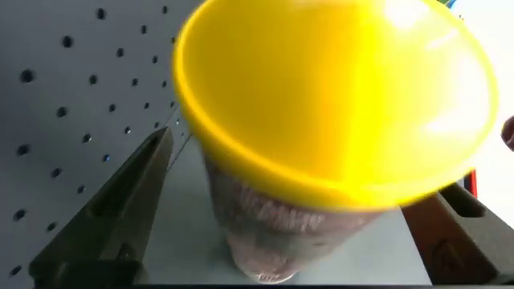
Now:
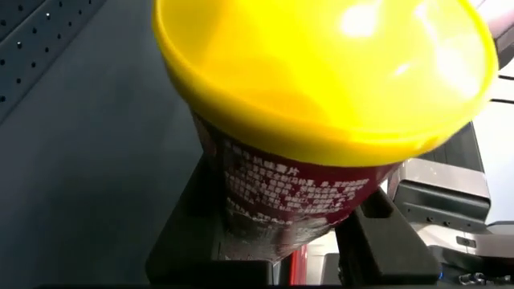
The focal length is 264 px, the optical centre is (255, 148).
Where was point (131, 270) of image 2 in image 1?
out of view
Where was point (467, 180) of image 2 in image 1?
out of view
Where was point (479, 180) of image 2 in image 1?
out of view
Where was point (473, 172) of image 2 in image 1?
out of view
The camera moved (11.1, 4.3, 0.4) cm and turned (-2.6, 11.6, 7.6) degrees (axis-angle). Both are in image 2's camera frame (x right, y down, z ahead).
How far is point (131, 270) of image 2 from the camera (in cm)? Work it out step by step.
In image 1: out of view, so can't triangulate
Depth ≈ 19.9 cm
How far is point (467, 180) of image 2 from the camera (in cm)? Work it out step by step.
In image 1: out of view, so can't triangulate
Depth ≈ 43.5 cm
